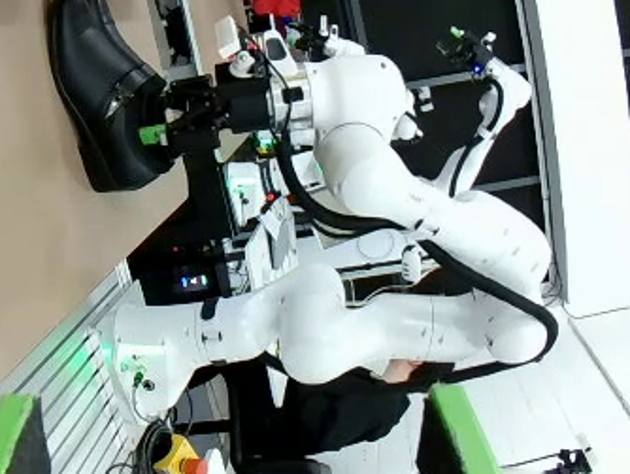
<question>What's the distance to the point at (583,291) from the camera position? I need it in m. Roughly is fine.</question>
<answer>4.17</answer>
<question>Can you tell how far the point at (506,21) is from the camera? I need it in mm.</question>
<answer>4018</answer>
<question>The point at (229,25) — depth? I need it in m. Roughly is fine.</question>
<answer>2.33</answer>
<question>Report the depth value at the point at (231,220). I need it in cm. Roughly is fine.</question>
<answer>208</answer>
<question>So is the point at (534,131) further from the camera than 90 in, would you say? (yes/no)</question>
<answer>Yes.</answer>
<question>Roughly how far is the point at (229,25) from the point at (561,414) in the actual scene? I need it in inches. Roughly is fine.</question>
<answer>97</answer>
